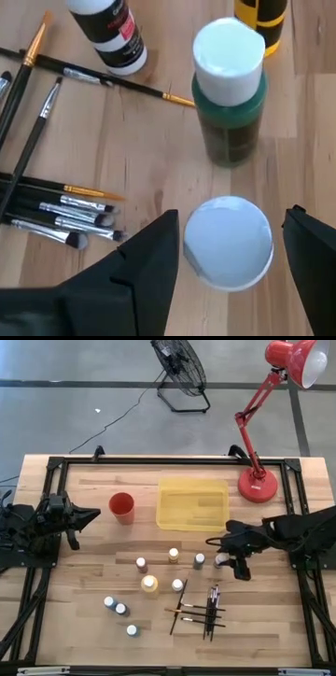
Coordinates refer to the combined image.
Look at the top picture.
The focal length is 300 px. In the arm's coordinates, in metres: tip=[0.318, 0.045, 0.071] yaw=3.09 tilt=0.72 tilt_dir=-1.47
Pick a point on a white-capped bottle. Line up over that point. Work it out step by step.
White-capped bottle: pixel (227, 242)
Going straight down, the gripper lands at: (237, 220)
Gap right in the image: about -0.003 m
Gap up in the image: about -0.008 m
Image right, in the arm's axes = (cos(yaw), sin(yaw)) = (cos(3.09), sin(3.09)) = (-0.999, 0.052)
Image up, in the arm's axes = (-sin(yaw), cos(yaw)) = (-0.052, -0.999)
Move = gap right * image right + gap up * image up = -0.003 * (-0.999, 0.052) + (-0.008) * (-0.052, -0.999) = (0.003, 0.008) m
Goal = tip + move = (0.318, 0.045) + (0.003, 0.008) = (0.321, 0.053) m
Length of the move = sqrt(0.003^2 + 0.008^2) = 0.009 m
Lined up before moving (within 0.02 m)? 0.009 < 0.02, so yes
